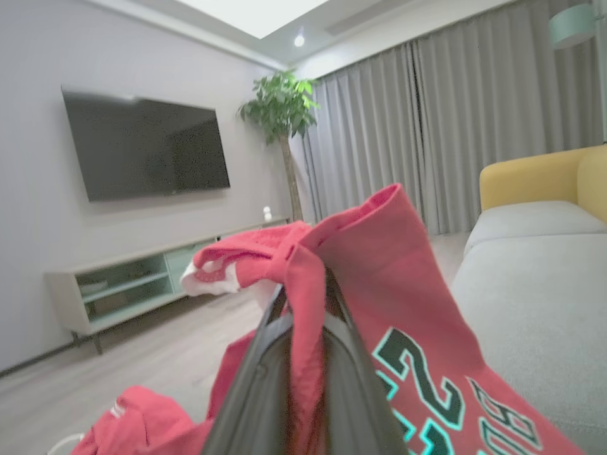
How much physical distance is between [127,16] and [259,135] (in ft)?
4.888

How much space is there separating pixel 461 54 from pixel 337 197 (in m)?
1.934

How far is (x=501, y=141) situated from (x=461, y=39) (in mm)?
1058

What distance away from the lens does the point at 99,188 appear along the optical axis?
80.24 inches

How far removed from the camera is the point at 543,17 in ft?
8.961

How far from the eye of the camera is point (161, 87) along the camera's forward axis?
256.2 cm

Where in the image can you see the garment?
(404, 303)

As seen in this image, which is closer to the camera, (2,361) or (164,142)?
(2,361)

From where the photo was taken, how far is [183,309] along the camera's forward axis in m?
2.268

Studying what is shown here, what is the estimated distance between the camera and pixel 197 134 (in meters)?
2.722

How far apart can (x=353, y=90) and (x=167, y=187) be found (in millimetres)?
2450

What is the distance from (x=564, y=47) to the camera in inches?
105.21

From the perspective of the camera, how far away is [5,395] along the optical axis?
54.59 inches

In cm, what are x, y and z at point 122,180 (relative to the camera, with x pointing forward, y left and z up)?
(215.8, 124.4, 32.2)

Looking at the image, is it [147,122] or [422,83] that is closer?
[147,122]

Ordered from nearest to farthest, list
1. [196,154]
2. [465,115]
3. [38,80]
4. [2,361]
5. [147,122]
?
[2,361], [38,80], [147,122], [196,154], [465,115]

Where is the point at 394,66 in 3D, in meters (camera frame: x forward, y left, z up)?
(3.468, -0.975, 1.725)

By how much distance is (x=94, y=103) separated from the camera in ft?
6.787
